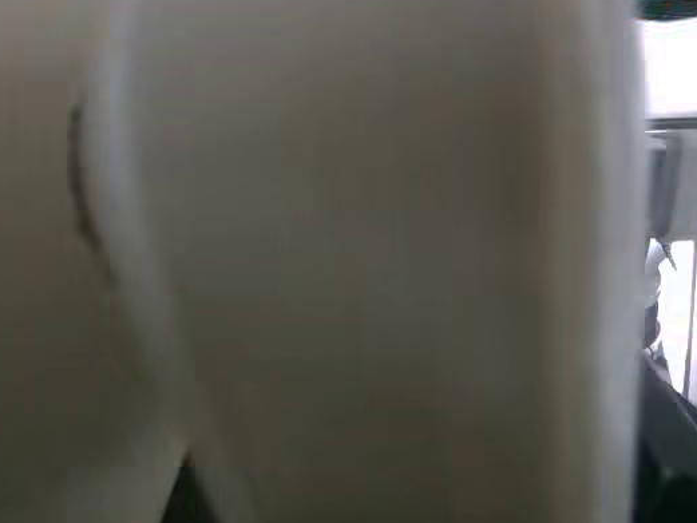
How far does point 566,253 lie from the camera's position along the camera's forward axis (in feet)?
0.21

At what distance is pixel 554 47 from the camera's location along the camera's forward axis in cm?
6.8

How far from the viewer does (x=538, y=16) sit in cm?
6.7

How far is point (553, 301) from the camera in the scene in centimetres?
6.3

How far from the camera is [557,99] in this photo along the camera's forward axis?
0.220 ft

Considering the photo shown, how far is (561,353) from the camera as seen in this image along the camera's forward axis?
6.3cm

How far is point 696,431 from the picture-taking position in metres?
0.06

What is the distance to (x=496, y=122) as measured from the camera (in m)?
0.06
